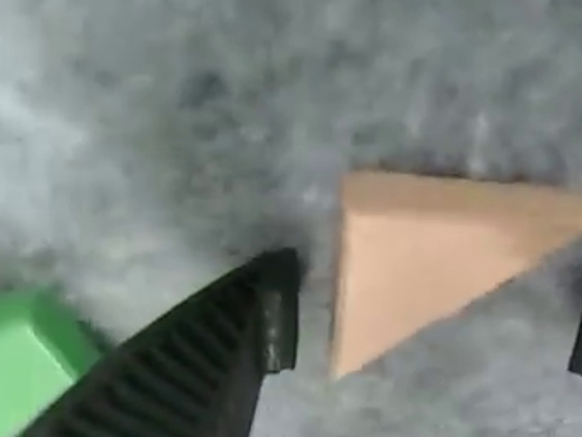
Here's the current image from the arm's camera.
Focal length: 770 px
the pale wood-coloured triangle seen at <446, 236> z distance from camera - 10.4 cm
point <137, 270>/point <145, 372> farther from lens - point <137, 270>
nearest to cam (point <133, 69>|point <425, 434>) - point <133, 69>
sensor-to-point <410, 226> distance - 10.3 cm
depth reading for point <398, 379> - 13.2 cm
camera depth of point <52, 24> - 9.3 cm
